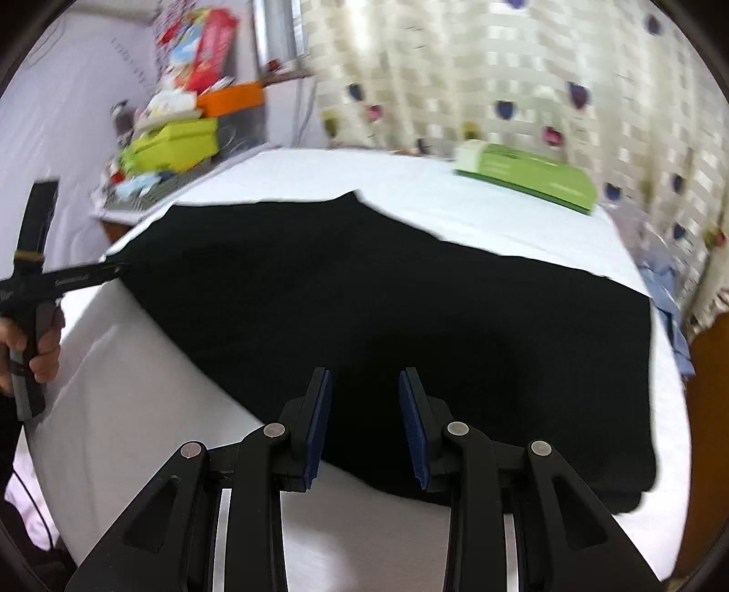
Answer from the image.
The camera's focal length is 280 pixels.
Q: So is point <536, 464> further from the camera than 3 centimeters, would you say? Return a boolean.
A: true
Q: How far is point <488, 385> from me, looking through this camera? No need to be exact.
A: about 14 centimeters
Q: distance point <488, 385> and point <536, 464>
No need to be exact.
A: about 9 centimeters
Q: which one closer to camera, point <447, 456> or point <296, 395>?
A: point <447, 456>
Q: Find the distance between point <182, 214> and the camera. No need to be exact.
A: about 35 centimeters
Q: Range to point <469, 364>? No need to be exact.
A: about 15 centimeters
